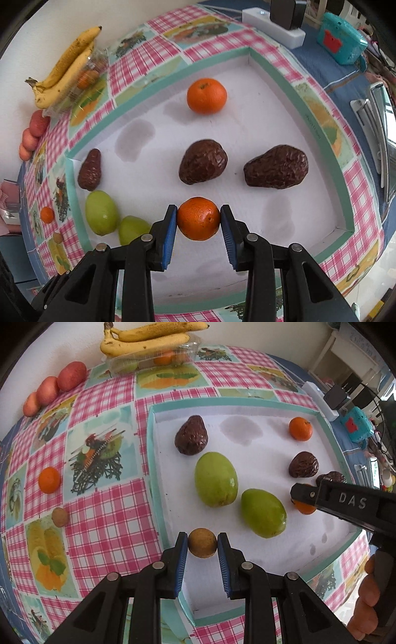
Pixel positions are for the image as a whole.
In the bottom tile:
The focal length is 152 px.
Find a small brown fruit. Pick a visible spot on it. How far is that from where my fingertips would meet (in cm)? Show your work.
Where the fingertips would meet: pixel (200, 535), depth ≈ 13.1 cm
Small brown fruit: pixel (202, 543), depth ≈ 11.3 cm
Forward = object depth - fingertip depth = 11.3 - 13.1 = -1.8 cm
Right of the fingertips ≈ 0.2 cm
Down from the fingertips ≈ 0.1 cm
Total distance = √(forward² + right² + down²) = √((-1.8)² + 0.2² + 0.1²) = 1.8 cm
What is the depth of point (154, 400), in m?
0.174
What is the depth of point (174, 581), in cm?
6.6
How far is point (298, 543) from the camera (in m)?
0.149
